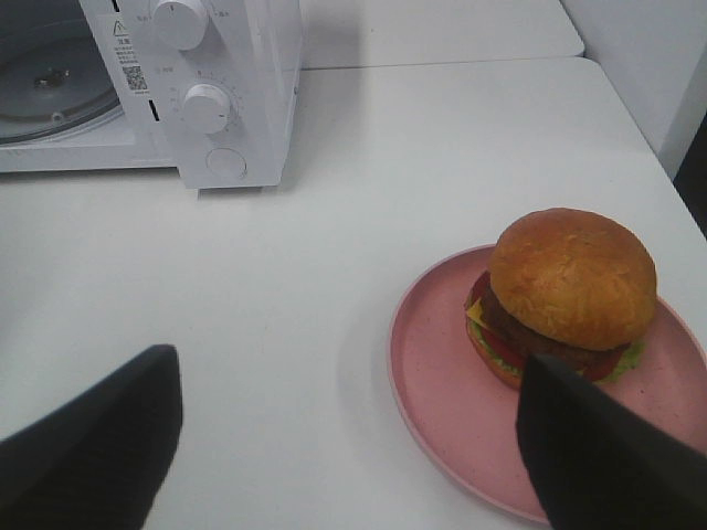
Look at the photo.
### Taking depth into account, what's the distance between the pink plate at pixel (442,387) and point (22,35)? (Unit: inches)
25.7 inches

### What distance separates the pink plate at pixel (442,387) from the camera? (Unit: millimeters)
368 millimeters

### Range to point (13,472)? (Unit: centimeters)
6.7 centimeters

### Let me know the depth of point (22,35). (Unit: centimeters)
67.4 centimeters

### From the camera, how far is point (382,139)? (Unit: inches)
22.9 inches

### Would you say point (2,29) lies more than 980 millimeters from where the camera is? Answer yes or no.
no

